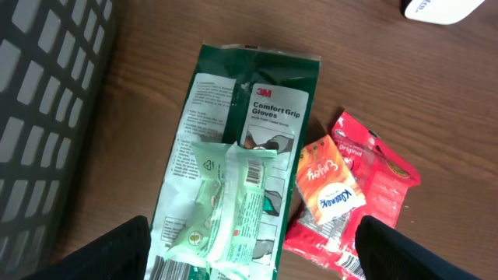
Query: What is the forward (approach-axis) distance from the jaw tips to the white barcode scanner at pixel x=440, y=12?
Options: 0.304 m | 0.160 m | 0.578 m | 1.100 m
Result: 0.304 m
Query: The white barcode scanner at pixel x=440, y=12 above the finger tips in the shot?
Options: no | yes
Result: yes
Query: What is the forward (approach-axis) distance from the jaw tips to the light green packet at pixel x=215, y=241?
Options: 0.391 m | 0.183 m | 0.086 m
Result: 0.086 m
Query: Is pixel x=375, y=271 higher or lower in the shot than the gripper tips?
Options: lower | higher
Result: lower
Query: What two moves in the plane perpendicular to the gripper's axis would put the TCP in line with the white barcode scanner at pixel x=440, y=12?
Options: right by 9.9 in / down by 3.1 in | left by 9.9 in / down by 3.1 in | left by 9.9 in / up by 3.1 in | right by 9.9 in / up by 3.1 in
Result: right by 9.9 in / up by 3.1 in
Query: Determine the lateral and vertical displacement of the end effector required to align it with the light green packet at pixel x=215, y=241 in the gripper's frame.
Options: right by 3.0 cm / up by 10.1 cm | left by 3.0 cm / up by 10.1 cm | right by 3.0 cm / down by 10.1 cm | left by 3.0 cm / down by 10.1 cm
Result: left by 3.0 cm / down by 10.1 cm
